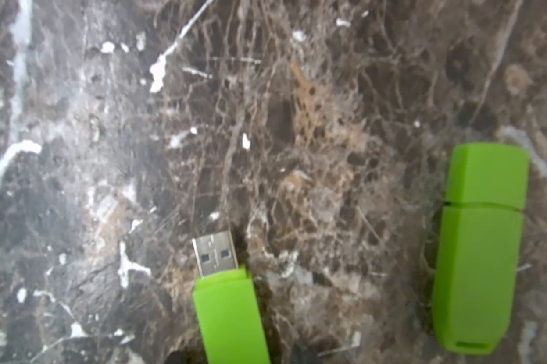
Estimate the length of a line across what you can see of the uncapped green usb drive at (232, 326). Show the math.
Physical size ≈ 1.8 cm
Edges: (201, 334), (261, 320)
Size in the image = √((261 − 201)² + (334 − 320)²) = 62 px
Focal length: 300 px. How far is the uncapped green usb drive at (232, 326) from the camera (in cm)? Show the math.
Distance from the camera = focal length × physical size / size in the image = 300 × 1.8 / 62 = 8.7 cm
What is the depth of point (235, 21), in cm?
9.1
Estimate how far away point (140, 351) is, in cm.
9.8
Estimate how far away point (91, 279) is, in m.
0.097
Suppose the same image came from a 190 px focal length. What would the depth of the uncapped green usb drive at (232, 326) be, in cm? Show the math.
Distance from the camera = focal length × physical size / size in the image = 190 × 1.8 / 62 = 5.5 cm
